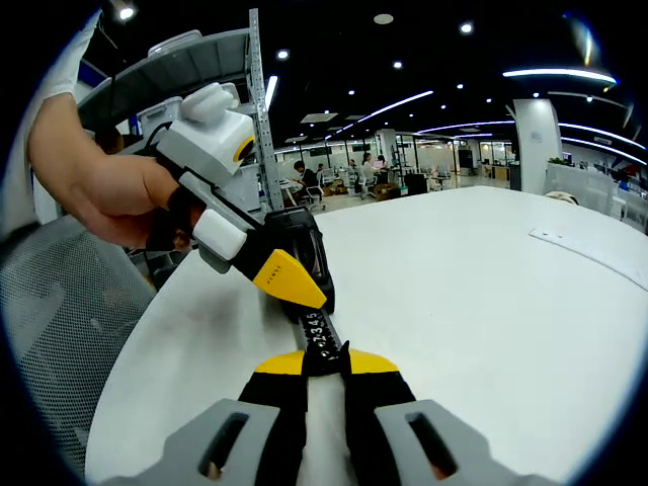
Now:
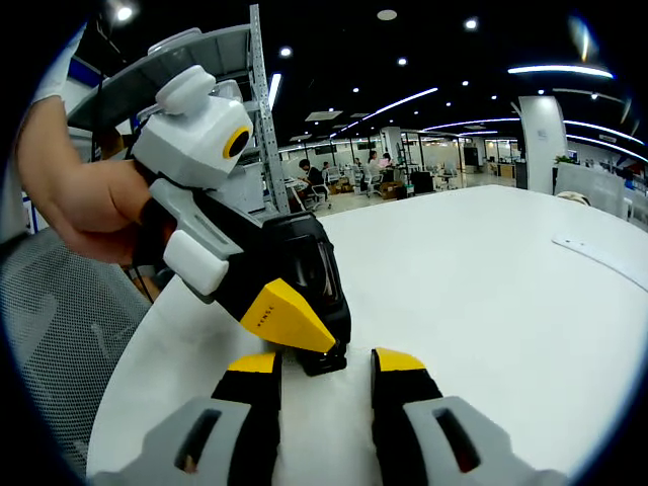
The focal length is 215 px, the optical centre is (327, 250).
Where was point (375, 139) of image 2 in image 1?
[369, 141]
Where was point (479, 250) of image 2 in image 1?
[461, 242]
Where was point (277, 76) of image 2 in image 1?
[274, 78]
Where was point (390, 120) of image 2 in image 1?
[385, 123]
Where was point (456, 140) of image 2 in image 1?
[450, 142]
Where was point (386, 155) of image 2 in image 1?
[380, 157]
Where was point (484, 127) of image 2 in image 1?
[479, 129]
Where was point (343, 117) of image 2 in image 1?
[338, 120]
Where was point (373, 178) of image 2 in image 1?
[367, 180]
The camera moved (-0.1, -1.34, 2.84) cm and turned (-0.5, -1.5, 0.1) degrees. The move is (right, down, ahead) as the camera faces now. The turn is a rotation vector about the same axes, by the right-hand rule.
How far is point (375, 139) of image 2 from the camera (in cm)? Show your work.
Same point in image 1: (369, 141)
Lens distortion: too large to triangulate
Depth ≈ 536.8 cm
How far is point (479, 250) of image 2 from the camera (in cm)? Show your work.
Same point in image 1: (461, 242)
Lens distortion: too large to triangulate
Depth ≈ 22.4 cm
